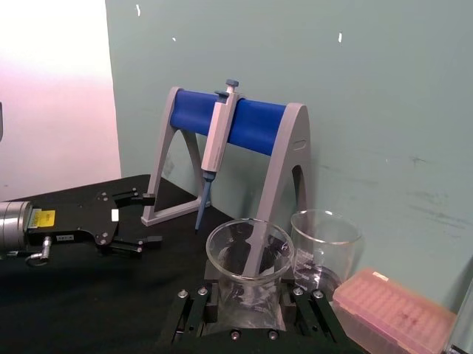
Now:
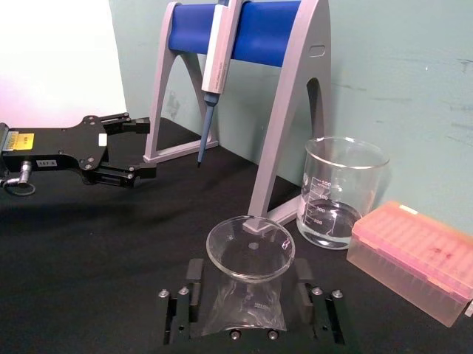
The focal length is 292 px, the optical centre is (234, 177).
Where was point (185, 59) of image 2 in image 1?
[184, 133]
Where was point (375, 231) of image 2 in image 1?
[352, 297]
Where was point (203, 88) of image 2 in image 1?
[203, 167]
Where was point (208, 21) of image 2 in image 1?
[207, 109]
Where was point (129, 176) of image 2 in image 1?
[139, 250]
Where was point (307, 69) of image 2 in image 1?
[291, 159]
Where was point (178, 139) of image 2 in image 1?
[173, 198]
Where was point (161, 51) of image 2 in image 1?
[163, 127]
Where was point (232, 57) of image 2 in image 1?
[228, 141]
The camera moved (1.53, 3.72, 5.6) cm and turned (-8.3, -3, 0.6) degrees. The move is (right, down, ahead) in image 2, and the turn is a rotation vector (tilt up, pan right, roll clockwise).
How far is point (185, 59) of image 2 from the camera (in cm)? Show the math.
In image 1: (184, 133)
Lens distortion: small
Corrected for the turn = (184, 133) rotated by (8.3, 3, -0.6) degrees = (198, 89)
Shift in y = 89 - 59 = 30 px
Pixels from centre = 89 - 177 = -88 px
Depth = (focal length * move down - pixels from centre * move ahead) / shift = (292 * 3.72 - (-88) * 5.6) / 30 = (1086.24 - (-492.8)) / 30 = 1579.04 / 30 = 52.6 cm
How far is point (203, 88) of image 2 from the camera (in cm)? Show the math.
In image 1: (203, 167)
Lens distortion: small
Corrected for the turn = (203, 167) rotated by (8.3, 3, -0.6) degrees = (218, 125)
Shift in y = 125 - 88 = 37 px
Pixels from centre = 125 - 177 = -52 px
Depth = (focal length * move down - pixels from centre * move ahead) / shift = (292 * 3.72 - (-52) * 5.6) / 37 = (1086.24 - (-291.2)) / 37 = 1377.44 / 37 = 37.2 cm
